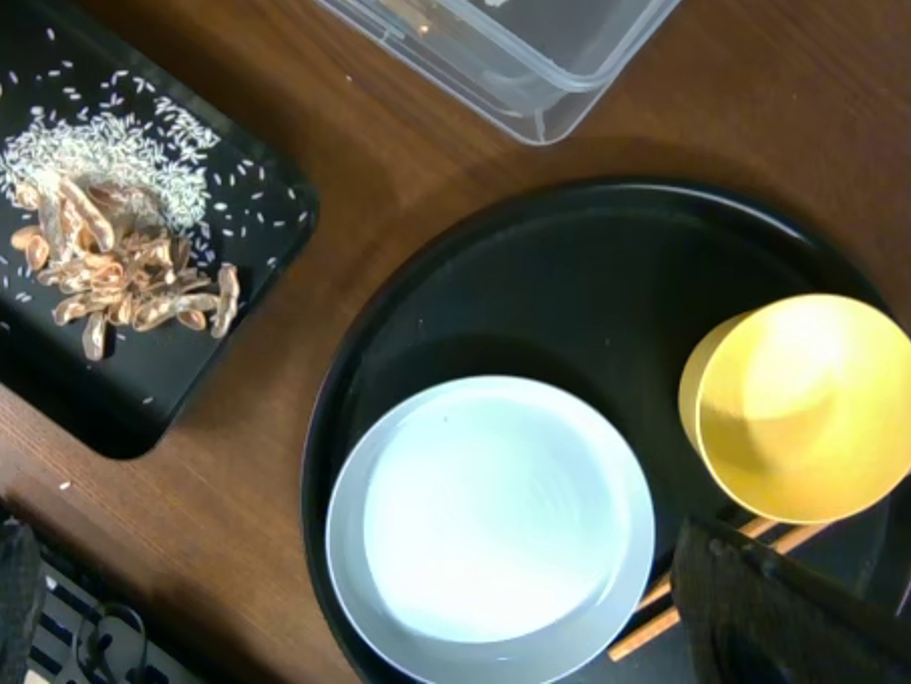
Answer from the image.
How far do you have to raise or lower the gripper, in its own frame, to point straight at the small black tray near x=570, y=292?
Down 79 mm.
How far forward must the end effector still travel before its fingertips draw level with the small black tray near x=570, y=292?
279 mm.
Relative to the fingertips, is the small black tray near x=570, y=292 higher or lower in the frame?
Higher.
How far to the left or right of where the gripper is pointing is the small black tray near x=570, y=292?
Right 119 mm.
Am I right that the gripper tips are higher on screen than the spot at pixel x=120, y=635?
Yes.
